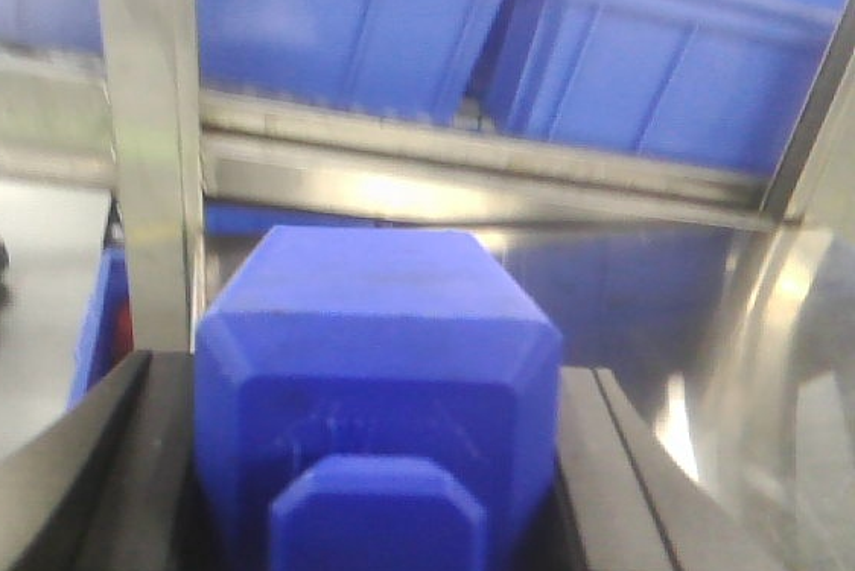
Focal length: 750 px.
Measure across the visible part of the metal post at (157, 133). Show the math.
Actual size ≈ 6.3 cm
Endpoints: (113, 138), (198, 129)
Size in the image = √((198 - 113)² + (138 - 129)²) = 85 px
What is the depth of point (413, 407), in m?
0.08
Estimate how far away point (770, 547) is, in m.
0.41
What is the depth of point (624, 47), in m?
0.70
